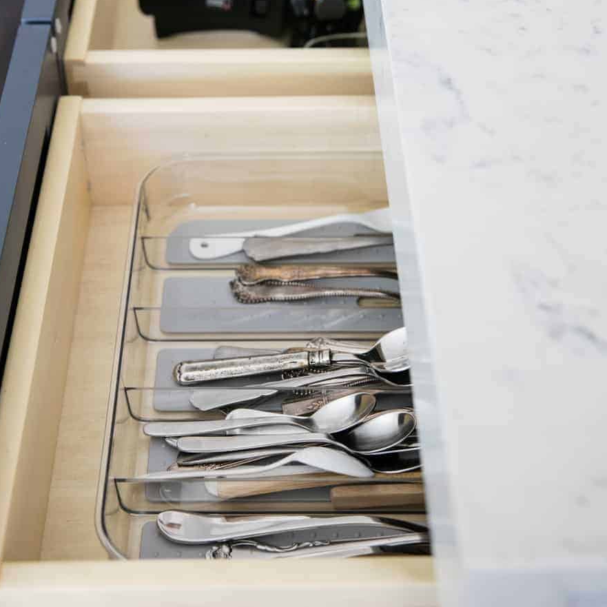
> Which object lies further away from the lens, the butter knife @ x=309, y=293 or the silverware @ x=264, y=524?
It would be the butter knife.
> distance from camera to the clear plastic drawer organizer @ x=230, y=326?
Its depth is about 40.3 in.
> The white handled utensil @ x=238, y=240 is how far from the camera?
It's roughly 42.2 in from the lens.
> At what distance from the camera does pixel x=314, y=149 appear?
It's about 42.8 in away.
> For the log: distance between the clear plastic drawer organizer @ x=230, y=326 and pixel x=542, y=88?
That's roughly 11.7 in.
> Depth estimate for pixel x=93, y=422, please.
Pixel x=93, y=422 sits about 38.8 in away.
> Give me the depth of pixel x=542, y=88.
It's 34.3 in away.
